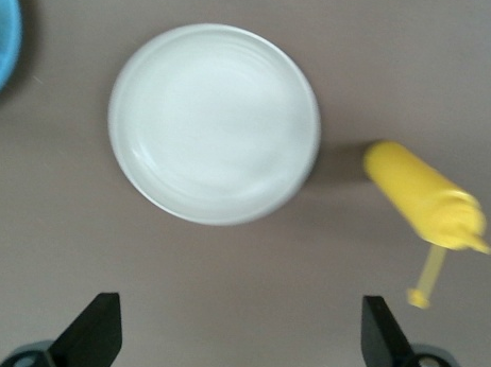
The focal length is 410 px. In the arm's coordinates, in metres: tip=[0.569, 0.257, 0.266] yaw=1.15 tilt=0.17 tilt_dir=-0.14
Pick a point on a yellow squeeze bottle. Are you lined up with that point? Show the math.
Yellow squeeze bottle: at (445, 216)
Where the gripper would land: (246, 142)
Error right in the image ≈ 0.150 m
Error up in the image ≈ -0.028 m
Image right, in the arm's axes = (cos(yaw), sin(yaw)) = (cos(1.15), sin(1.15)) = (0.408, 0.913)
Image up, in the arm's axes = (-sin(yaw), cos(yaw)) = (-0.913, 0.408)
Move = error right * image right + error up * image up = 0.150 * (0.408, 0.913) + (-0.028) * (-0.913, 0.408) = (0.087, 0.126) m
Goal = tip + move = (0.569, 0.257) + (0.087, 0.126) = (0.656, 0.383) m
Distance to move = sqrt(0.087^2 + 0.126^2) = 0.153 m
Lined up (within 0.02 m)? 0.153 >= 0.02, so no
